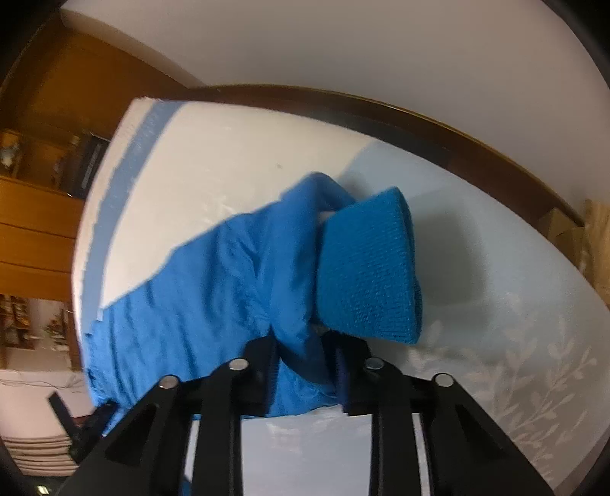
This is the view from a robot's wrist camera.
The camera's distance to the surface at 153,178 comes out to 0.269 meters.
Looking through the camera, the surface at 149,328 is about 0.198 meters away.
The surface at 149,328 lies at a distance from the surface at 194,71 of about 1.694 meters.
